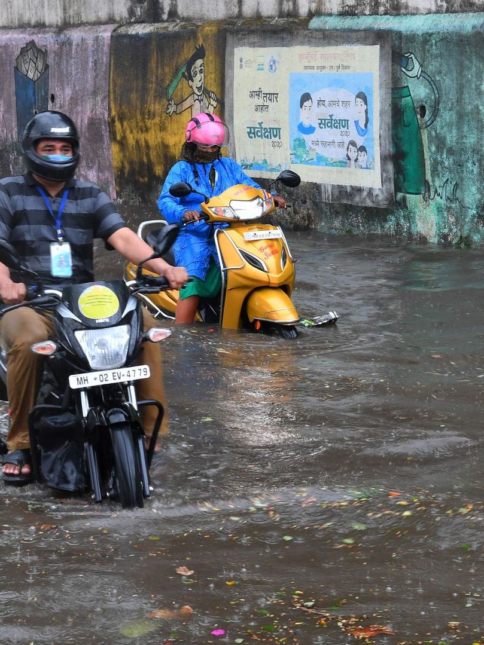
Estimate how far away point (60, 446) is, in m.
5.418
